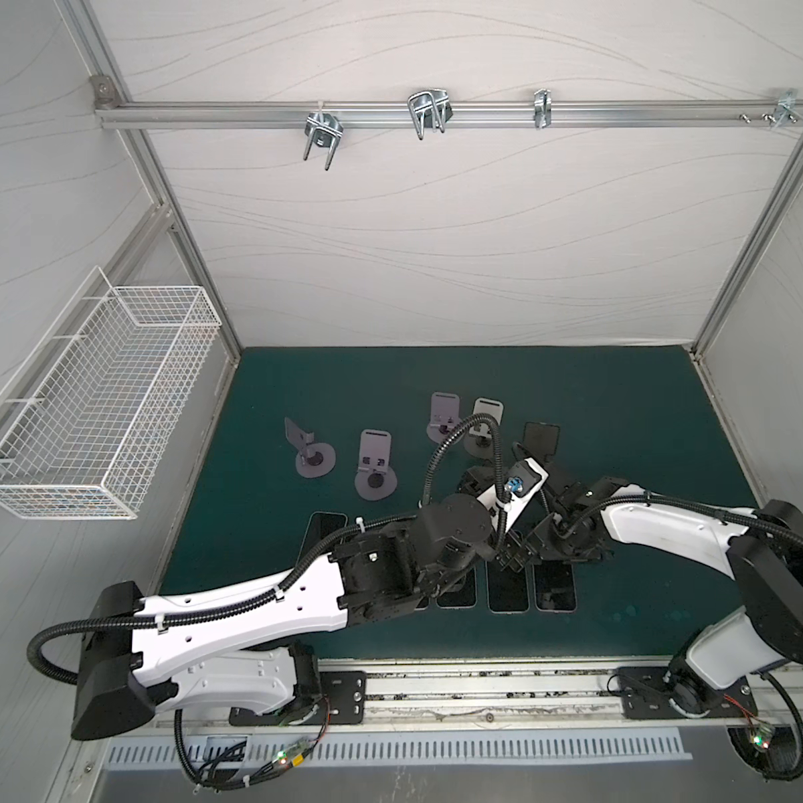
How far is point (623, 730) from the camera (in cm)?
73.4
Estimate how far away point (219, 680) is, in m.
0.53
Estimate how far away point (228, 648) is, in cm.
44.2
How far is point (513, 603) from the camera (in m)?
0.84
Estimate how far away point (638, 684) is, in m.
0.76
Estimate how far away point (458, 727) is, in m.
0.73
